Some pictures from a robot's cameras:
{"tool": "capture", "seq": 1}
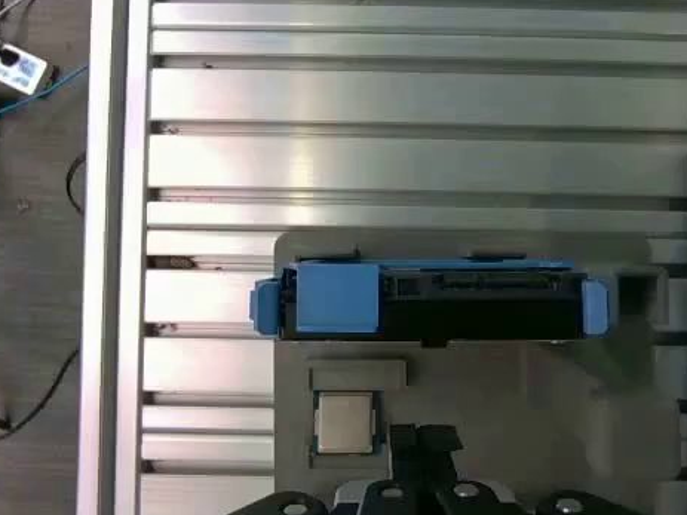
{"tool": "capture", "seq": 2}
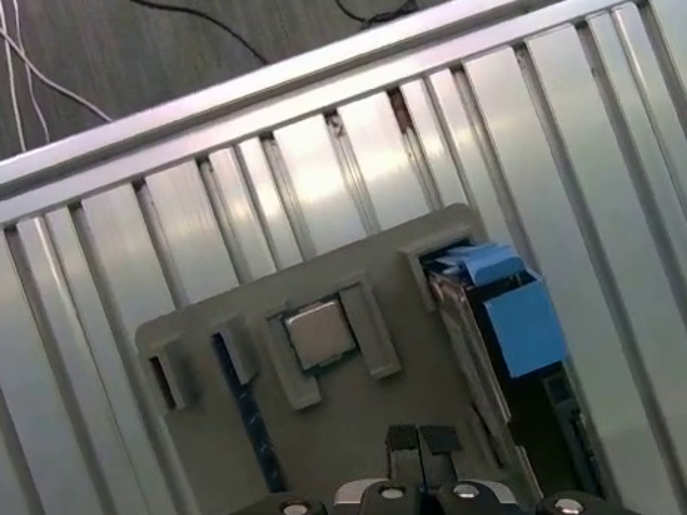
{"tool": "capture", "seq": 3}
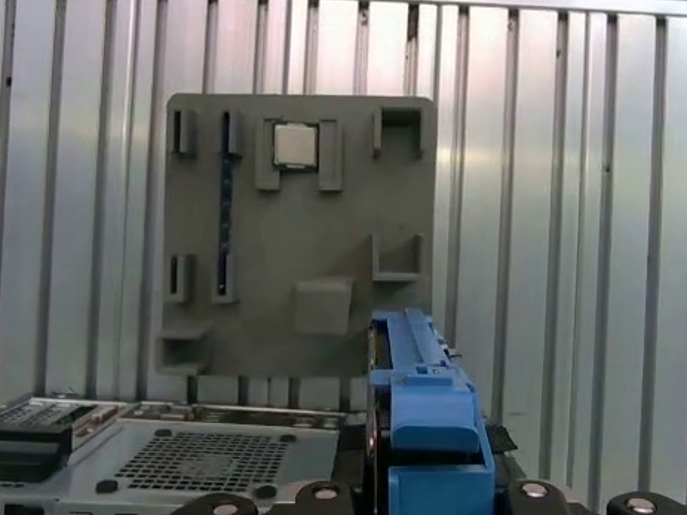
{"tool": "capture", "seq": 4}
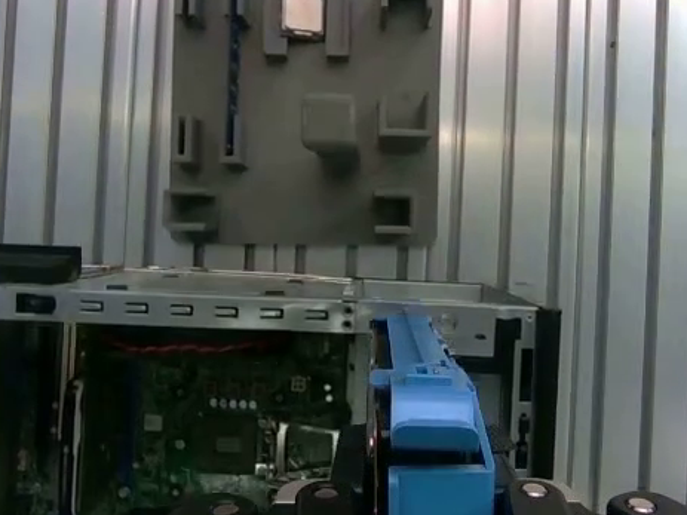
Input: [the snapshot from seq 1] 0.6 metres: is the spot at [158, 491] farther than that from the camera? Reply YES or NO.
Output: NO
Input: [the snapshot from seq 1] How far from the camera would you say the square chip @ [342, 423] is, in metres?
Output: 0.332
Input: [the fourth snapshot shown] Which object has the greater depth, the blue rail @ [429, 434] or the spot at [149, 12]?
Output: spot at [149, 12]
